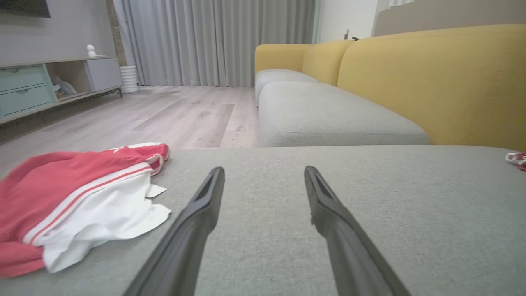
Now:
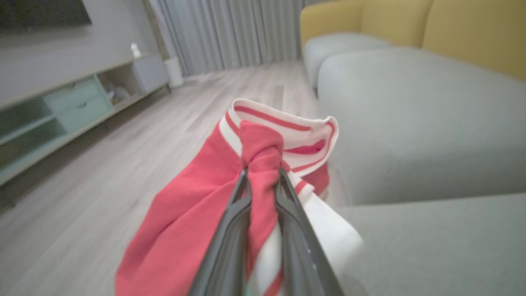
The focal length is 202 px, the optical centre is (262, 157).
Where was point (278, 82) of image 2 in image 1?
[230, 101]
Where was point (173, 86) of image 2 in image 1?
[125, 91]
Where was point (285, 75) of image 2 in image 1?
[237, 97]
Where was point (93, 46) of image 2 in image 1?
[46, 38]
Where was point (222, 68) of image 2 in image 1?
[180, 84]
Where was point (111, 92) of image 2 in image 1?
[57, 85]
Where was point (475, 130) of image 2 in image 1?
[331, 122]
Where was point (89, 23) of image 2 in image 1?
[48, 17]
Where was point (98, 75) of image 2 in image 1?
[47, 65]
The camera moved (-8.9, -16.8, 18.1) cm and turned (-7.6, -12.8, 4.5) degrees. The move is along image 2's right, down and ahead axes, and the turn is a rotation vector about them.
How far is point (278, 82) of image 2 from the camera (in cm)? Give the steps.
Same point in image 1: (230, 101)
Lens distortion: small
Without the rotation = (230, 101) rotated by (7.6, 12.8, -4.5) degrees = (269, 73)
Shift in x = 269 - 278 = -9 px, too small to triangulate
Depth ~ 217.0 cm
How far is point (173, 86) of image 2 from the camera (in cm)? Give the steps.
Same point in image 1: (125, 91)
Lens distortion: small
Without the rotation = (125, 91) rotated by (7.6, 12.8, -4.5) degrees = (173, 78)
Shift in y = 78 - 86 = -8 px, too small to triangulate
Depth ~ 282.6 cm
